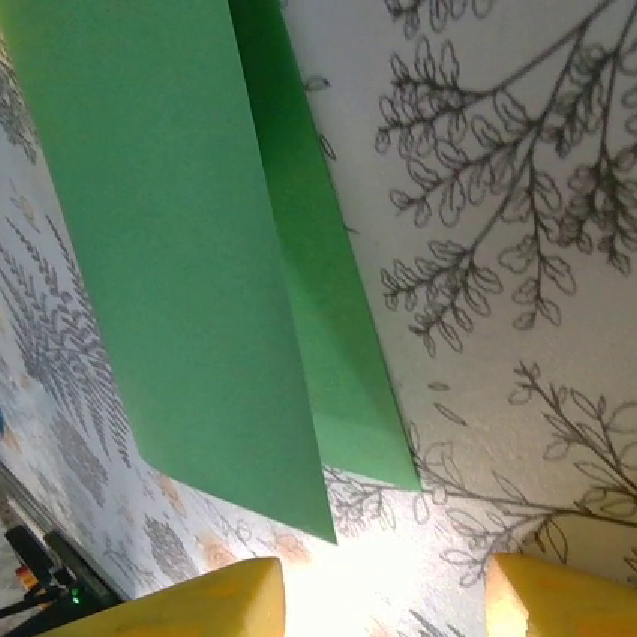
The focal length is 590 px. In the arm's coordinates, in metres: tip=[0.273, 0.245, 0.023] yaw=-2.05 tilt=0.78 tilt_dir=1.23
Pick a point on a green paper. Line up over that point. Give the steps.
Green paper: pixel (360, 427)
Where the gripper would land: (438, 536)
Error right in the image ≈ -0.018 m
Error up in the image ≈ 0.014 m
Image right, in the arm's axes = (cos(yaw), sin(yaw)) = (cos(-2.05), sin(-2.05)) = (-0.461, -0.887)
Image up, in the arm's axes = (-sin(yaw), cos(yaw)) = (0.887, -0.461)
Move = error right × image right + error up × image up = -0.018 × (-0.461, -0.887) + 0.014 × (0.887, -0.461) = (0.021, 0.010) m
New position = tip + move = (0.273, 0.245) + (0.021, 0.010) = (0.294, 0.255) m
Distance to move = √(0.021² + 0.010²) = 0.023 m
Lined up before the move (within 0.02 m)? 0.023 ≥ 0.02, so no
